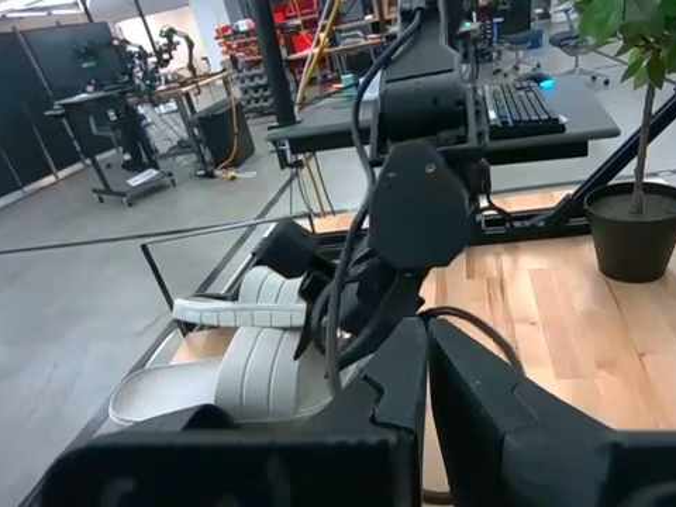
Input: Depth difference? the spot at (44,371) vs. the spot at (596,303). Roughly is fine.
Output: 178 cm
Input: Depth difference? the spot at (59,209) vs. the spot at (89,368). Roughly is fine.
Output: 250 cm
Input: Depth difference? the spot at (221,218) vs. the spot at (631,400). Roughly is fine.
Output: 310 cm
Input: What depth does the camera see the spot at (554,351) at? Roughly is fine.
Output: 48 cm
